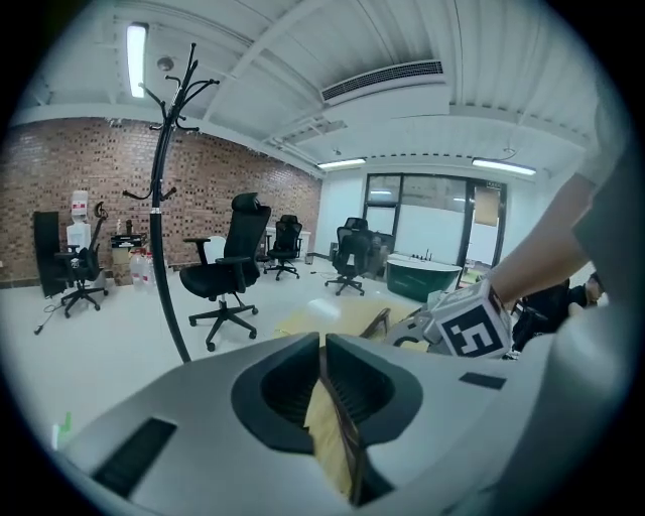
Operator: From the camera, how far is the spot at pixel (293, 290) (feet)? A rough figure will do. Reply in plain English.
Robot: Measured from the camera, the spot at pixel (293, 290) is 12 feet away.
Operator: The spot at pixel (190, 209) closer than 5 feet to the lens? (yes/no)
Robot: No
Operator: Need depth of the spot at pixel (276, 125) from the camera. [feet] A rough figure will do. Reply in plain English.
Robot: Measured from the camera, the spot at pixel (276, 125) is 12 feet away.
Operator: farther from camera: the spot at pixel (418, 140) than the spot at pixel (412, 120)? (yes/no)
Robot: Yes
